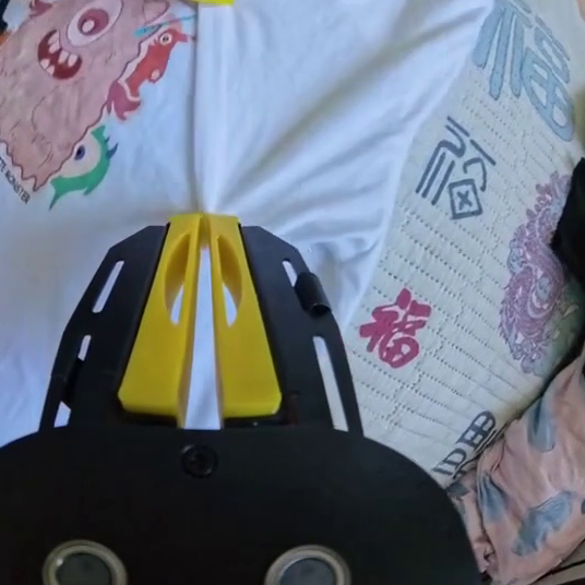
Q: What is the true 3D distance from the point at (109,140) to the point at (398,321)? Reply in plain English.
A: Estimated: 218 mm.
Q: Depth reading at the point at (201,72)? Reply in plain English.
A: Maybe 149 mm.
Q: What depth does the camera see the point at (368,402) at? Reply in plain English.
A: Estimated at 210 mm.
Q: Distance, the point at (469,188) to the point at (201,72)? Reply in plain English.
A: Estimated: 196 mm.
Q: depth from camera for the point at (427,324)
Reply in plain English.
A: 207 mm from the camera.
Q: Need to know how much deeper the point at (450,361) is than the point at (109,140). Reply in plain English.
A: The point at (450,361) is 69 mm farther back.
